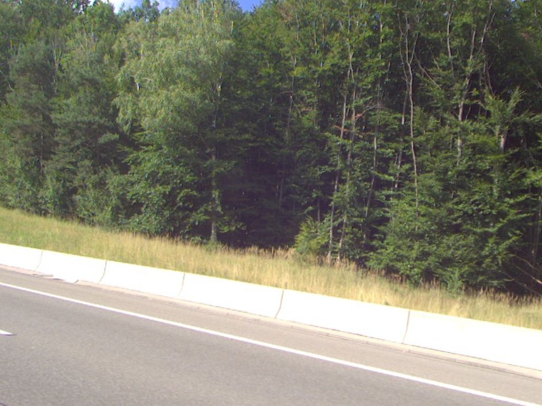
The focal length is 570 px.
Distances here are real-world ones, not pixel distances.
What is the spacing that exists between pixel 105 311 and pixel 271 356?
4.76 m

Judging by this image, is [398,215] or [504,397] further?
[398,215]

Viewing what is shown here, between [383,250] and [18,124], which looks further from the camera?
[18,124]

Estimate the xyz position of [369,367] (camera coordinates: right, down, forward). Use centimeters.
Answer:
(164, 263, 913)

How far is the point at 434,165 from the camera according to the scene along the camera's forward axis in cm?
3068

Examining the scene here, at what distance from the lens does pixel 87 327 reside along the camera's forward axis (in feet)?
32.4

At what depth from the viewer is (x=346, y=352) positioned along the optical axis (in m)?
10.5

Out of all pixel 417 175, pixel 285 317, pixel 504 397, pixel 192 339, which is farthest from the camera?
pixel 417 175

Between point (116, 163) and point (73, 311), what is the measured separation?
110 ft

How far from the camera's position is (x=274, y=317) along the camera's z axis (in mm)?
14425

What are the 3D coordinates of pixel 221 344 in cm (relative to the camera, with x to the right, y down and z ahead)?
(-85, 235, 970)

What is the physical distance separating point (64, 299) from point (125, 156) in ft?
97.7

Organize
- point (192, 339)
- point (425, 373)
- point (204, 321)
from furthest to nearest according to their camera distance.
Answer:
point (204, 321), point (192, 339), point (425, 373)

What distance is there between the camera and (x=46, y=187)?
4468 centimetres

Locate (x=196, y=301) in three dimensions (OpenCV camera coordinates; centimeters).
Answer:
(-211, 270, 1603)

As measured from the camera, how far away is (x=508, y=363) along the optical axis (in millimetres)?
10953

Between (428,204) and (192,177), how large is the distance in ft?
49.0

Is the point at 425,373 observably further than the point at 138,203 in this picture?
No

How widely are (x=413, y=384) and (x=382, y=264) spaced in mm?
23224

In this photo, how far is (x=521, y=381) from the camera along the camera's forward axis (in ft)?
31.8

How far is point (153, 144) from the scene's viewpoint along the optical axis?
44781 millimetres

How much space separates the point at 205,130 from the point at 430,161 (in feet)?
45.8

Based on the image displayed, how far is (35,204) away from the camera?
45472mm
